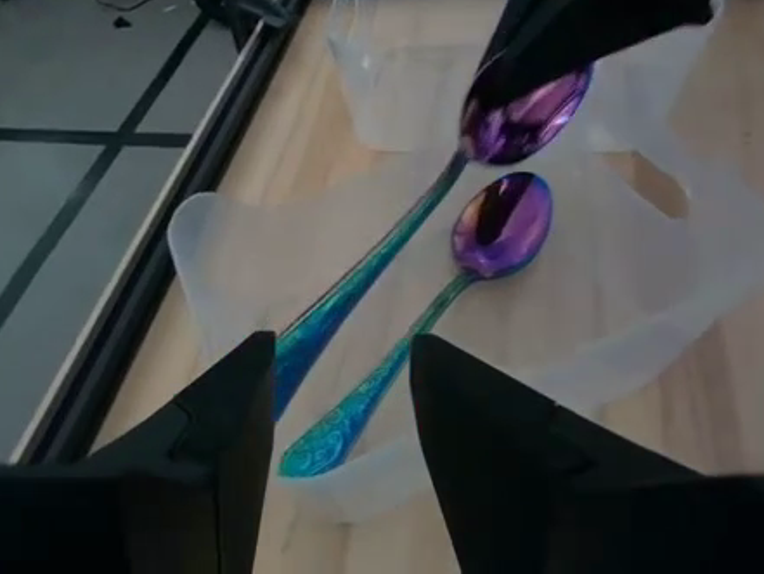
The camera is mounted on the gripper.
Input: Is the closest approach of the TCP's axis to the iridescent spoon at (499, 233) within 0.04 m? Yes or no?
Output: No
Input: How far forward of the tool tip is the iridescent spoon at (499, 233), along the tool axis in meters?
Output: 0.167
